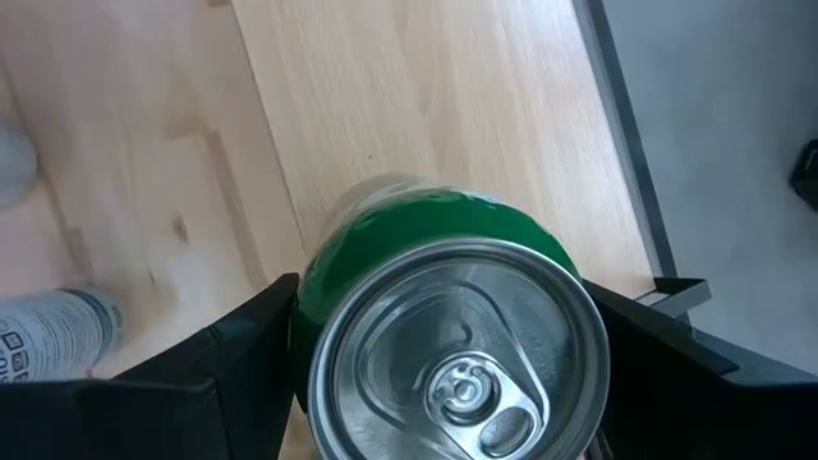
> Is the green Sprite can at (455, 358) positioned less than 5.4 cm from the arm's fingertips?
Yes.
